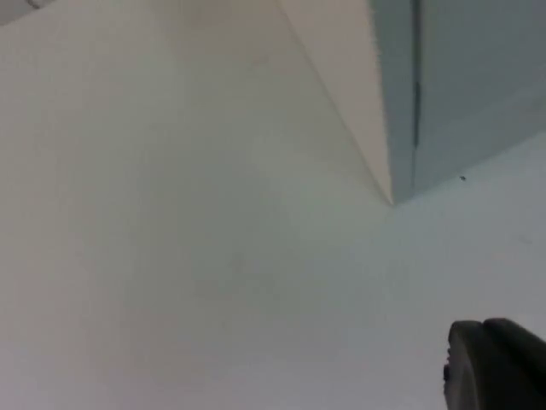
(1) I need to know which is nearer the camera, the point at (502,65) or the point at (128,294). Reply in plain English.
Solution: For the point at (502,65) versus the point at (128,294), closer to the camera is the point at (502,65).
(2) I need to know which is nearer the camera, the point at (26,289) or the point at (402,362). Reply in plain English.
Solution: For the point at (26,289) versus the point at (402,362), closer to the camera is the point at (402,362).
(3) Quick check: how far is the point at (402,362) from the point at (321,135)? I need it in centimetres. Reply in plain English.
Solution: The distance from the point at (402,362) to the point at (321,135) is 18.6 cm.
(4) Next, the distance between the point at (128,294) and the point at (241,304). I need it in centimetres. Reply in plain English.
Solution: The distance separating the point at (128,294) and the point at (241,304) is roughly 9.7 cm.
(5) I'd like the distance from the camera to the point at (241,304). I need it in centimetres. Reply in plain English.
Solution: Relative to the camera, the point at (241,304) sits at a depth of 40.8 cm.
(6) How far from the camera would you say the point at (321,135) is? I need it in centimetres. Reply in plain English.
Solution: Looking through the camera, the point at (321,135) is about 42.9 cm away.
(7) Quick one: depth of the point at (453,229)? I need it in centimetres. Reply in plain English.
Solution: The point at (453,229) sits 38.8 cm from the camera.
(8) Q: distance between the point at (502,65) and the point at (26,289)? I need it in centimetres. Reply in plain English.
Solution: The point at (26,289) lies at a distance from the point at (502,65) of about 40.3 cm.
